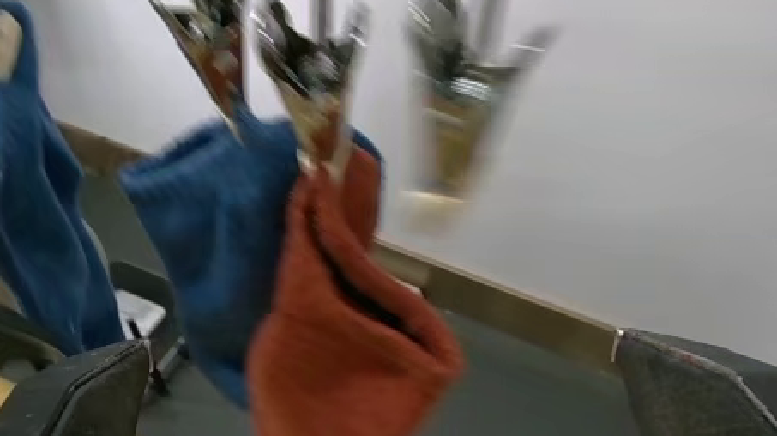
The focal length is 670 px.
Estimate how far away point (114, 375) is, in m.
0.09
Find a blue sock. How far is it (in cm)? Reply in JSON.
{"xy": [11, 167], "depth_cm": 23.2}
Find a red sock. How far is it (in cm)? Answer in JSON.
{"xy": [354, 356], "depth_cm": 21.5}
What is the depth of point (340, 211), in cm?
20.0
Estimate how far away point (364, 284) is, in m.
0.20
